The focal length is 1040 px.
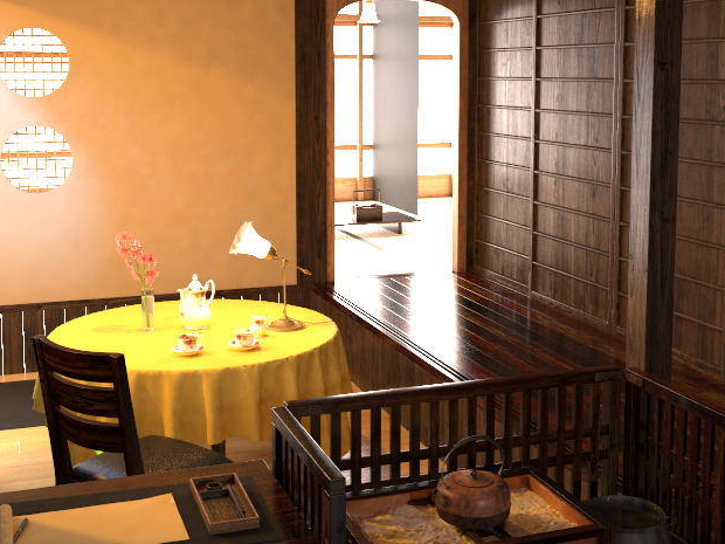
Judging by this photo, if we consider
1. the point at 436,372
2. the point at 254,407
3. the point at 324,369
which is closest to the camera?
the point at 254,407

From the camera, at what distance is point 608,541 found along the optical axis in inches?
105

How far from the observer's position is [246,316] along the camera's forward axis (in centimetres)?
509

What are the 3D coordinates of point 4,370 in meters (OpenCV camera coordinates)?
(-2.23, 0.60, 6.55)

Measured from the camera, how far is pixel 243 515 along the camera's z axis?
8.64ft

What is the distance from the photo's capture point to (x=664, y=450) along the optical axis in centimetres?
318

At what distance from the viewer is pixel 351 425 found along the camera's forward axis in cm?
308

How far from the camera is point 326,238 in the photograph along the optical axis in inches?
280

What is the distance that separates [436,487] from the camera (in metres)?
2.77

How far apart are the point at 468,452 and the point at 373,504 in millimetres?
464

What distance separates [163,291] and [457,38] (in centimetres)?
267

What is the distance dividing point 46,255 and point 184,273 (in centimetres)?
87

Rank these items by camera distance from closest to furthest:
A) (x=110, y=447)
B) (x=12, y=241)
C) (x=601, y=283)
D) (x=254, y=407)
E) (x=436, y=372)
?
1. (x=110, y=447)
2. (x=254, y=407)
3. (x=436, y=372)
4. (x=601, y=283)
5. (x=12, y=241)

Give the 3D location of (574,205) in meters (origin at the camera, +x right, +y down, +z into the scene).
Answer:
(1.24, -0.39, 6.04)

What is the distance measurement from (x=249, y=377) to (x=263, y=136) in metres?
2.89

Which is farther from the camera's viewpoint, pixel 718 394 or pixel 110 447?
pixel 718 394

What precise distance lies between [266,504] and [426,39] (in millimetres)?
14081

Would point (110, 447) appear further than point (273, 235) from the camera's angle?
No

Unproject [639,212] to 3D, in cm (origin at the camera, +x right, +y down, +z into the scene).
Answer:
(91, -20, 338)

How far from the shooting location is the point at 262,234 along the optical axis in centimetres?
695

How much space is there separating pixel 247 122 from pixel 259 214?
0.62m

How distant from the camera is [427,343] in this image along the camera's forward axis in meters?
5.57

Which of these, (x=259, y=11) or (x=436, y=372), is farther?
(x=259, y=11)
